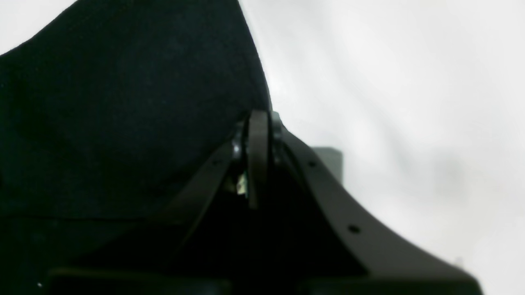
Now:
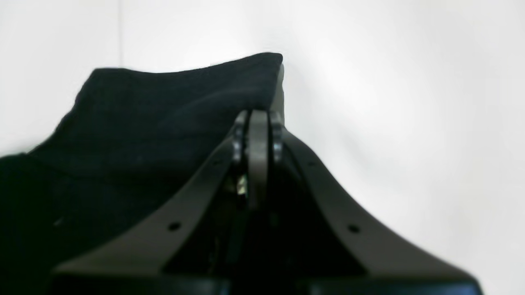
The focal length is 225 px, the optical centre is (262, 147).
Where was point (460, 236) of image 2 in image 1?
out of view
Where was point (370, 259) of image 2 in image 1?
on the gripper
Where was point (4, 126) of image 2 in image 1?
out of view
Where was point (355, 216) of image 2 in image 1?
on the gripper
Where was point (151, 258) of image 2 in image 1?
on the gripper
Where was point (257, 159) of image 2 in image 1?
moved
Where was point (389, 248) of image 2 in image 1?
on the gripper
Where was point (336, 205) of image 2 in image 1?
on the gripper
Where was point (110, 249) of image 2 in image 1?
on the gripper
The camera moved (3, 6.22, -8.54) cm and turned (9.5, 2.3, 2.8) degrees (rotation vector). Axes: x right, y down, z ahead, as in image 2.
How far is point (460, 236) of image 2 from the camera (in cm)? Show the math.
Match in image 1: out of view, so can't triangulate
Depth by eye ~ 19.0 cm
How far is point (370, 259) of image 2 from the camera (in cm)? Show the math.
Match in image 1: it moves with the camera, so can't triangulate
Depth by eye ~ 4.8 cm
